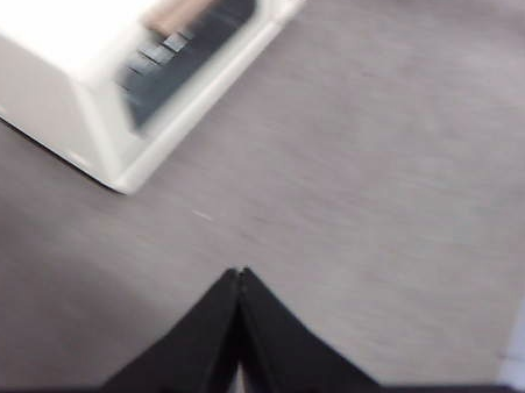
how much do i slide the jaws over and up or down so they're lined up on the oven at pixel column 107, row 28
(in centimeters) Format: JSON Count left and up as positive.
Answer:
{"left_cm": 10.2, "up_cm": 3.7}
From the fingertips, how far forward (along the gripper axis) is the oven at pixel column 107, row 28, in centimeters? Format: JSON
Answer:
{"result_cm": 32.2}
